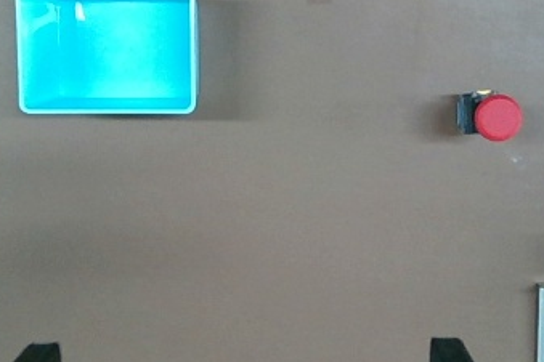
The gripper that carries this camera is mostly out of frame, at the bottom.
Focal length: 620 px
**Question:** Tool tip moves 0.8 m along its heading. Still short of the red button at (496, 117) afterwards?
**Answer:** no

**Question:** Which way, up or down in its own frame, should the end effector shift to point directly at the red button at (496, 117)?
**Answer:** up

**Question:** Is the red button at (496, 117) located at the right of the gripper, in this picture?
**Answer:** yes

